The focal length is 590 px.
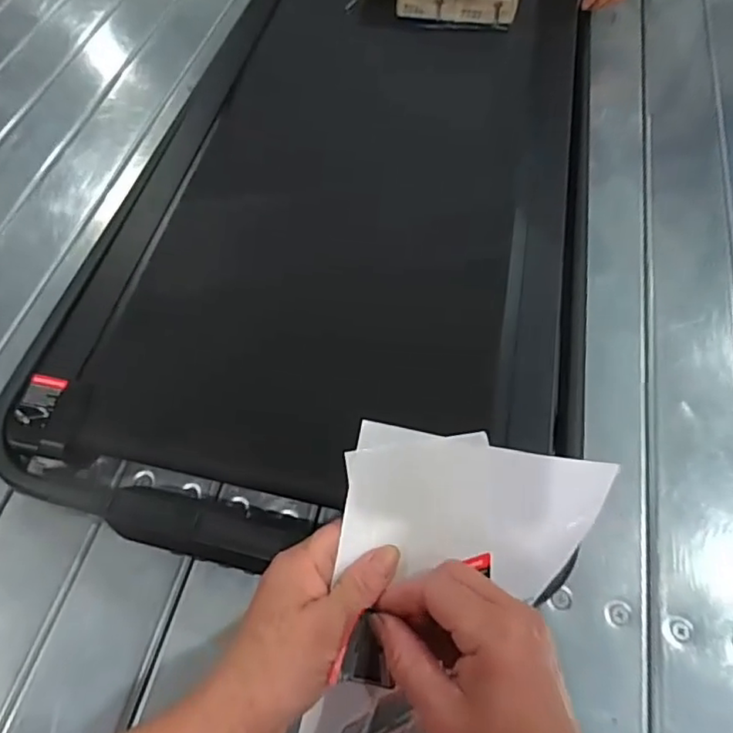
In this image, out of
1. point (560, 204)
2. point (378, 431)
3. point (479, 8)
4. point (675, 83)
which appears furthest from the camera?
point (675, 83)

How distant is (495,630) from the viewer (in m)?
0.267

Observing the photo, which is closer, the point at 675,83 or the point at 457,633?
the point at 457,633

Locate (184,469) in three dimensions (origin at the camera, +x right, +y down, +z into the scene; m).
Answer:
(-0.171, 0.095, 0.553)

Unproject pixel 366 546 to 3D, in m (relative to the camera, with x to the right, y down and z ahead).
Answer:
(0.000, 0.094, 0.322)

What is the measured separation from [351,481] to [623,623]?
351 mm

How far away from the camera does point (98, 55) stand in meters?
0.978

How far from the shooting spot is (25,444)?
53.5 centimetres

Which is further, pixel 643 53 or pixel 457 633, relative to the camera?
pixel 643 53

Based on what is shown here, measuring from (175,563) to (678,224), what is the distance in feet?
2.365

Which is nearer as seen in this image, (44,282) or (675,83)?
(44,282)

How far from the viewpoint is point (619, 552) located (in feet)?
1.839

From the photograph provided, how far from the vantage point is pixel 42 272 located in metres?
0.722

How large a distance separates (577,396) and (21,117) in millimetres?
920

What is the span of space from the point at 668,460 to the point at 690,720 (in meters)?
0.212

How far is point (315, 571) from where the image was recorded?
0.304 meters

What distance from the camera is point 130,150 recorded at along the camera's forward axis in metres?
0.848

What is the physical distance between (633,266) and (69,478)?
680 mm

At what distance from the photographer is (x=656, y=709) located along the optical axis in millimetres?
509

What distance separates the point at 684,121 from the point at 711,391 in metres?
0.461

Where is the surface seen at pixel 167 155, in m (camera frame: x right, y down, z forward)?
(-0.254, -0.269, 0.716)

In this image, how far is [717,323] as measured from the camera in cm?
68.1

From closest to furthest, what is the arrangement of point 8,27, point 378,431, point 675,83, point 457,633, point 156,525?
1. point 457,633
2. point 378,431
3. point 156,525
4. point 675,83
5. point 8,27
